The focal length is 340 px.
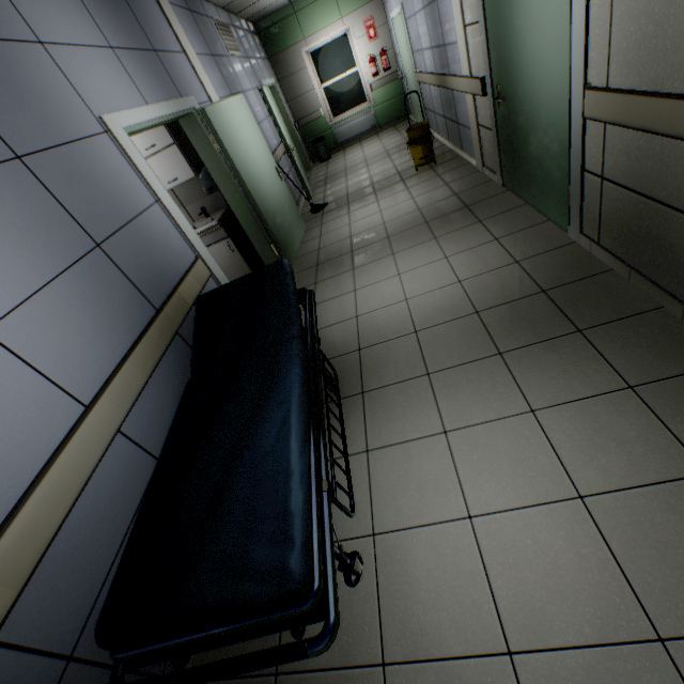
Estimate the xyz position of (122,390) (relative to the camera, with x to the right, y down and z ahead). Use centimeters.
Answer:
(-113, 25, 175)

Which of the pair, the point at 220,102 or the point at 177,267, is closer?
the point at 177,267

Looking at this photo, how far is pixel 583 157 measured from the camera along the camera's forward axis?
245 cm

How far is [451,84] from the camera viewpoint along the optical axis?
4.73 metres

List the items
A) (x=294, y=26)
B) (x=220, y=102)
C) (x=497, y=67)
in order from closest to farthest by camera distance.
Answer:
(x=497, y=67) → (x=220, y=102) → (x=294, y=26)

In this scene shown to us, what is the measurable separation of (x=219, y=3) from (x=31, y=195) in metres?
6.26

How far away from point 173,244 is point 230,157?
76.8 inches

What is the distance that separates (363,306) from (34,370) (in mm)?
2550

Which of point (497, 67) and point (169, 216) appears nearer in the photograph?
point (169, 216)

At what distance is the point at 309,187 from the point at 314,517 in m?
7.38

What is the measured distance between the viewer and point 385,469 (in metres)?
2.04

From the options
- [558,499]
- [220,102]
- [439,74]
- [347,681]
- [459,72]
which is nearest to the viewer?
[347,681]

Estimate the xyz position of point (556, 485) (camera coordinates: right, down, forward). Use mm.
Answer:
(1025, 688, 1636)

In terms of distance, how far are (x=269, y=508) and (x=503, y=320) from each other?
2131 millimetres

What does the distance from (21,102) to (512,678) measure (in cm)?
341

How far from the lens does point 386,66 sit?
862cm

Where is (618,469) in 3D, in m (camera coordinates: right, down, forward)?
(1.28, 0.59, 1.59)

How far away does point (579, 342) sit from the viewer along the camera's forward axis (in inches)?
85.1

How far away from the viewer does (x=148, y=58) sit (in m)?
3.11

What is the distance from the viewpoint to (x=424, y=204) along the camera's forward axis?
4.71 meters

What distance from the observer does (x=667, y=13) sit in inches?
60.1

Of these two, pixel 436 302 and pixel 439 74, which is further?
pixel 439 74

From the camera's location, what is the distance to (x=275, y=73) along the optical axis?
884cm
